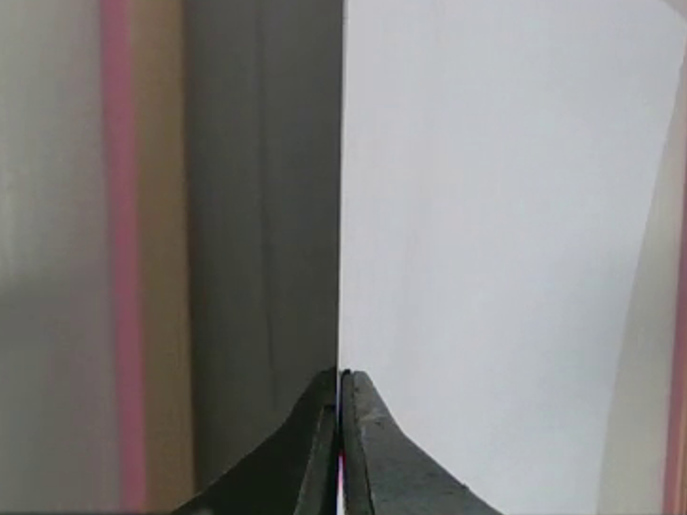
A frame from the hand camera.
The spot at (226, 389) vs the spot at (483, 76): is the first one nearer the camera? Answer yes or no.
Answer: Yes.
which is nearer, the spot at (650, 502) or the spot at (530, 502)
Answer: spot at (530, 502)
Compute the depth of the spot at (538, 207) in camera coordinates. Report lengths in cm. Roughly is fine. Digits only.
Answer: 32
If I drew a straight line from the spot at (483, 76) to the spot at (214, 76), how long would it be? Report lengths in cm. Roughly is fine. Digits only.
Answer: 11
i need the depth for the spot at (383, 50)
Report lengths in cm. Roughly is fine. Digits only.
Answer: 25
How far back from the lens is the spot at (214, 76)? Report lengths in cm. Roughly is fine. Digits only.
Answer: 22
